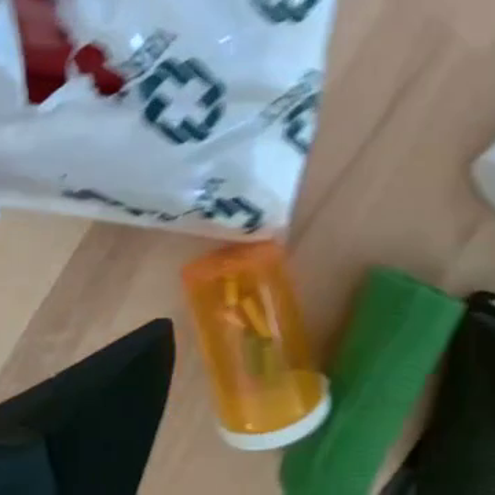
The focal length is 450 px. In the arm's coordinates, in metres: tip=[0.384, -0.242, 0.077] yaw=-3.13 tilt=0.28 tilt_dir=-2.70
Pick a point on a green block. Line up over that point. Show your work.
Green block: pixel (373, 378)
Where the gripper would land: (263, 269)
Gap right in the image ≈ 0.041 m
Gap up in the image ≈ -0.045 m
Image right, in the arm's axes = (cos(yaw), sin(yaw)) = (cos(-3.13), sin(-3.13)) = (-1.000, -0.012)
Image up, in the arm's axes = (-sin(yaw), cos(yaw)) = (0.012, -1.000)
Move = gap right × image right + gap up × image up = 0.041 × (-1.000, -0.012) + (-0.045) × (0.012, -1.000) = (-0.042, 0.045) m
Target = tip + move = (0.384, -0.242) + (-0.042, 0.045) = (0.342, -0.197) m
Length of the move = √((-0.042)² + 0.045²) = 0.062 m
Lined up already (within 0.02 m)? 0.062 ≥ 0.02, so no
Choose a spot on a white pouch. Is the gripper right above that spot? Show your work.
White pouch: pixel (128, 112)
Where the gripper would land: (263, 269)
Gap right in the image ≈ -0.042 m
Gap up in the image ≈ 0.053 m
Image right, in the arm's axes = (cos(yaw), sin(yaw)) = (cos(-3.13), sin(-3.13)) = (-1.000, -0.012)
Image up, in the arm's axes = (-sin(yaw), cos(yaw)) = (0.012, -1.000)
Move = gap right × image right + gap up × image up = -0.042 × (-1.000, -0.012) + 0.053 × (0.012, -1.000) = (0.043, -0.052) m
Target = tip + move = (0.384, -0.242) + (0.043, -0.052) = (0.427, -0.294) m
Length of the move = √(0.043² + (-0.052)²) = 0.067 m
Lined up (within 0.02 m)? 0.067 ≥ 0.02, so no
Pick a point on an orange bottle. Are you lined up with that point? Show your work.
Orange bottle: pixel (252, 348)
Where the gripper would land: (263, 269)
Gap right in the image ≈ -0.006 m
Gap up in the image ≈ -0.027 m
Image right, in the arm's axes = (cos(yaw), sin(yaw)) = (cos(-3.13), sin(-3.13)) = (-1.000, -0.012)
Image up, in the arm's axes = (-sin(yaw), cos(yaw)) = (0.012, -1.000)
Move = gap right × image right + gap up × image up = -0.006 × (-1.000, -0.012) + (-0.027) × (0.012, -1.000) = (0.006, 0.027) m
Target = tip + move = (0.384, -0.242) + (0.006, 0.027) = (0.390, -0.215) m
Length of the move = √(0.006² + 0.027²) = 0.028 m
Lined up (within 0.02 m)? 0.028 ≥ 0.02, so no
